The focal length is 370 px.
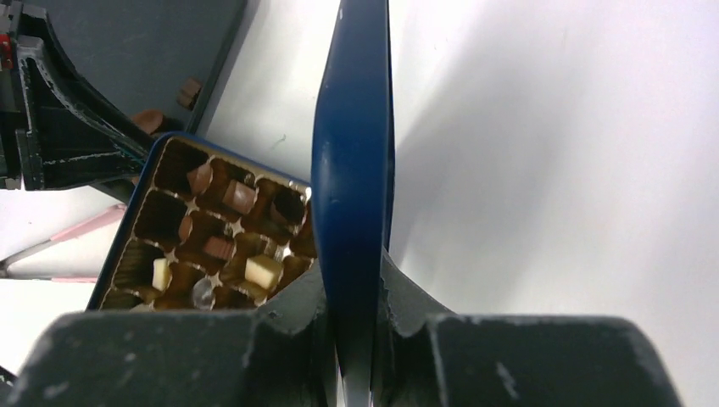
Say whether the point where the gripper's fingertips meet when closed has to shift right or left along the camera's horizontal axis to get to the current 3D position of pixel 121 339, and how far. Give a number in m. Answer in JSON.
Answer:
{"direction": "left", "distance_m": 0.020}

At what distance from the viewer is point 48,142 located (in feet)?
0.783

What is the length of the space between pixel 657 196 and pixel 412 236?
0.172 m

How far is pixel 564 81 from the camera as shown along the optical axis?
0.895 ft

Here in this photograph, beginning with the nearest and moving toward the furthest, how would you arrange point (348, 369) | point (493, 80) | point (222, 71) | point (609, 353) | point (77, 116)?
point (609, 353), point (348, 369), point (77, 116), point (493, 80), point (222, 71)

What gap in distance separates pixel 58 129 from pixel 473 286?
0.307m

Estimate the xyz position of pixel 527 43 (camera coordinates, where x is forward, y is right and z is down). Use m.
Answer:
(0.282, 0.132, -0.125)

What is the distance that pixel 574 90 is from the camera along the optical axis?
271 mm

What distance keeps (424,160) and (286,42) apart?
0.546 ft

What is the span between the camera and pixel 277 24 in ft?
1.094

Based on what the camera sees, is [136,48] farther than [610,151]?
Yes

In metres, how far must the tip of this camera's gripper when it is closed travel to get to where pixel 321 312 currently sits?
0.073

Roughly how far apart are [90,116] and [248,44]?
0.149m

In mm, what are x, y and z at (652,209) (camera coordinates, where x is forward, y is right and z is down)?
(252, 204, 3)

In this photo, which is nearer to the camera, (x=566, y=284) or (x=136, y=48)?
(x=566, y=284)

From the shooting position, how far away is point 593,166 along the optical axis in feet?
0.862

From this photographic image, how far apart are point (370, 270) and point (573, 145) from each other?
25.7cm

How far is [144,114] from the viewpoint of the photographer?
1.111 ft

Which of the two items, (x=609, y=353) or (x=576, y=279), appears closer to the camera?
(x=609, y=353)

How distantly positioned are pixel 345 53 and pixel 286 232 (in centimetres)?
22.6

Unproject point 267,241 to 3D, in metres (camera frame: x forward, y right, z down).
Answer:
(0.284, -0.070, 0.028)

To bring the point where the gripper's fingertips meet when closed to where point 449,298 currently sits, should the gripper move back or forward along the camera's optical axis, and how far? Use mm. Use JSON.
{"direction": "forward", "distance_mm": 127}

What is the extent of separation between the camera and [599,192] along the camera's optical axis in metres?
0.260

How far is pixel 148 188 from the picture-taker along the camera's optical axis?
0.277 meters

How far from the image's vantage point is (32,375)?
0.031 metres

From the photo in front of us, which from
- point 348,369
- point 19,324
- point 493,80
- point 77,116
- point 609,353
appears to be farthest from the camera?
point 19,324

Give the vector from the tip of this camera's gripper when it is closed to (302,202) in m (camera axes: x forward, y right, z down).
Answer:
(0.133, -0.041, -0.019)
